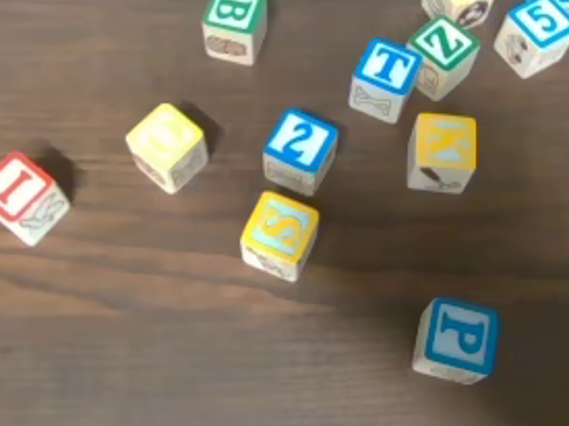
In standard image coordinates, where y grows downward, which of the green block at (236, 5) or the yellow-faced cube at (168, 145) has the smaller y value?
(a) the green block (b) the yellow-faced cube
(a)
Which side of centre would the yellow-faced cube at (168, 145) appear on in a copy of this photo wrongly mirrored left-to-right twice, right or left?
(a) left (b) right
(a)
